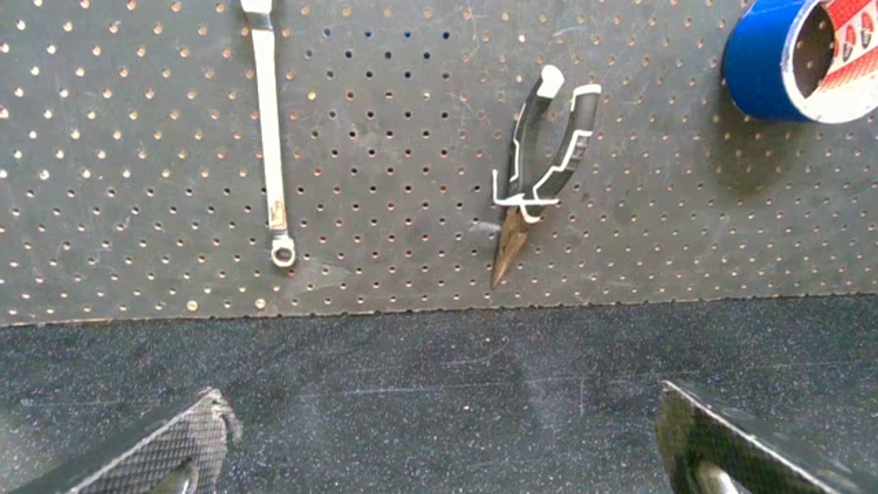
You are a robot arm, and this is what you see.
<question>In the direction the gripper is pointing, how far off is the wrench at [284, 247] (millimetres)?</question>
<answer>220 millimetres from the fingertips.</answer>
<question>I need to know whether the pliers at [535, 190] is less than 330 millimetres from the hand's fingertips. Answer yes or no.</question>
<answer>Yes.</answer>
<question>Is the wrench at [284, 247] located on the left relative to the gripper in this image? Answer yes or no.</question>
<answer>Yes.</answer>
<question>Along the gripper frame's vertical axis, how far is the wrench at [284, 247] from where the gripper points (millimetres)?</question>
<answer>The up/down move of the end effector in its own frame that lines it up with the wrench at [284, 247] is 74 millimetres down.</answer>
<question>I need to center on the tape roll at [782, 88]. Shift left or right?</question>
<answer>Hmm, right.</answer>
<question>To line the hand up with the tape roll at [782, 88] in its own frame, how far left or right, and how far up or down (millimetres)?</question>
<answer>Go 215 millimetres to the right and 39 millimetres up.</answer>
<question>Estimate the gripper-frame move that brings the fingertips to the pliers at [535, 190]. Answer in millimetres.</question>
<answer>In the gripper's own frame, the offset from the fingertips to the pliers at [535, 190] is 58 millimetres to the right, 26 millimetres down and 225 millimetres forward.</answer>
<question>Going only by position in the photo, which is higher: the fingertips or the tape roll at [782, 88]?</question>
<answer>The tape roll at [782, 88] is higher in the photo.</answer>
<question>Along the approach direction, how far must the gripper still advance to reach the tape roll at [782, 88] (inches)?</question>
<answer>The tape roll at [782, 88] is 9.8 inches ahead.</answer>
